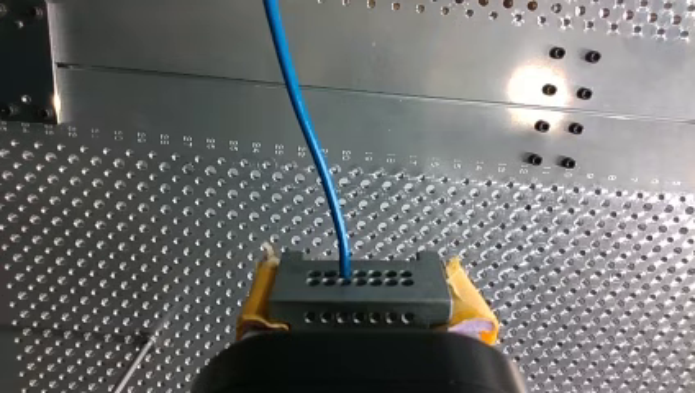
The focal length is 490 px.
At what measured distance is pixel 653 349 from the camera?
0.50 metres

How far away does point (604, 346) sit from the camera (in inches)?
19.71

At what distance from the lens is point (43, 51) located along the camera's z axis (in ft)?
1.34

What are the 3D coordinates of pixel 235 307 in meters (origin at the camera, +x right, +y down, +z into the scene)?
(-0.112, 0.095, 0.485)

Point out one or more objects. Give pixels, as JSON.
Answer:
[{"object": "blue cable", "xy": [307, 123]}]

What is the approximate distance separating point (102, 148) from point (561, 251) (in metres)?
0.43

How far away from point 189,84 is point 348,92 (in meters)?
0.14

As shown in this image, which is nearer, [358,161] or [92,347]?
[358,161]

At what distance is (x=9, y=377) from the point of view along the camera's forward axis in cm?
50.8

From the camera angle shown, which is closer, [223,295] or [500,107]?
[500,107]

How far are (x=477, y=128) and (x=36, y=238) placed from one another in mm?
417

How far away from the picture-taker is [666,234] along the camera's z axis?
46.4cm

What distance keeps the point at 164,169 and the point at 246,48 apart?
0.13 m

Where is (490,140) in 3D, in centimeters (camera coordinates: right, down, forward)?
(12.4, -6.2, 43.5)

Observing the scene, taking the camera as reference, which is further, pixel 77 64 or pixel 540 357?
pixel 540 357

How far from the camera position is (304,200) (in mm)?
451

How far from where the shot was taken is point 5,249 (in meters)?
0.47

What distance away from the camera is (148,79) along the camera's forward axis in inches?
16.47
